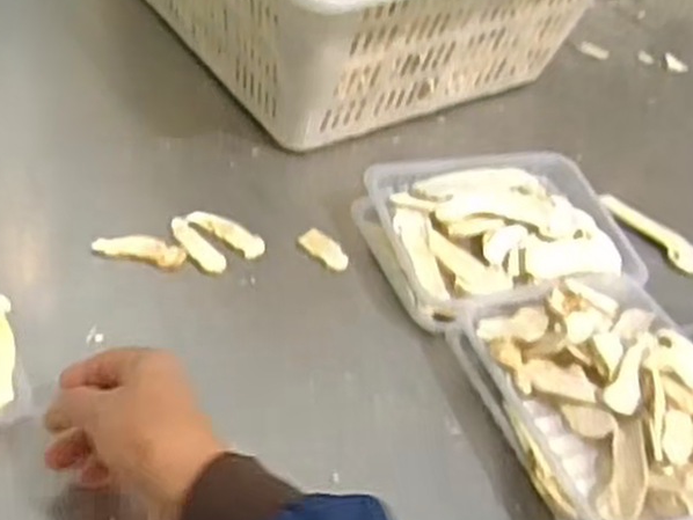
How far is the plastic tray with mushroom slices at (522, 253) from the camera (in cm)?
70.3
